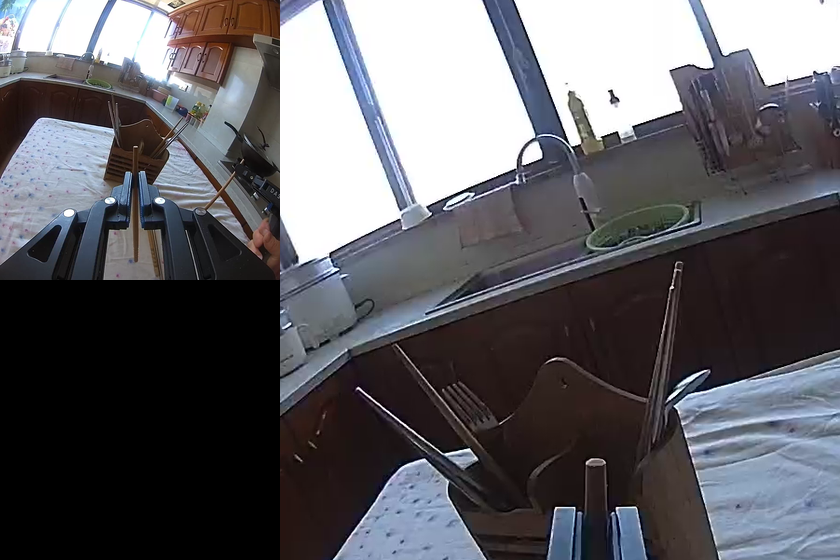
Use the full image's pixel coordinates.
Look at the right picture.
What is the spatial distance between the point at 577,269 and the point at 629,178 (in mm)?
557

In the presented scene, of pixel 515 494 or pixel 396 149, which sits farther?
pixel 396 149

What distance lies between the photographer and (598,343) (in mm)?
1458

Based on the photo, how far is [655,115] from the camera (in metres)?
1.967

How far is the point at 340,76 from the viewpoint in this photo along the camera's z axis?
220.2 centimetres

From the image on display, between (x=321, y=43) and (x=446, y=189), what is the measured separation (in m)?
0.891

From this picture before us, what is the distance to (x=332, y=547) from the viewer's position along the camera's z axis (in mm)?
1281

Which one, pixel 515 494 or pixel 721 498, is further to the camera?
pixel 721 498

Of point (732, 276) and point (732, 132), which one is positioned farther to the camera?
point (732, 132)

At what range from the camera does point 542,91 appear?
6.713 feet

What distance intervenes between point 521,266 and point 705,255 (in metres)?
0.708

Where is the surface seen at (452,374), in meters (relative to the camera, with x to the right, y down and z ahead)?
(-0.301, 0.261, 1.576)

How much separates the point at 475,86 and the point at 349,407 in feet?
4.168

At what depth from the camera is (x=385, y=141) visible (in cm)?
223.0

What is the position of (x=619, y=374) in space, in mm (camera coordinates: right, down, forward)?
(155, 245, 1470)

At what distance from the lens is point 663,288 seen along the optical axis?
138.9 centimetres

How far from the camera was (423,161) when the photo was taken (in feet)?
7.346
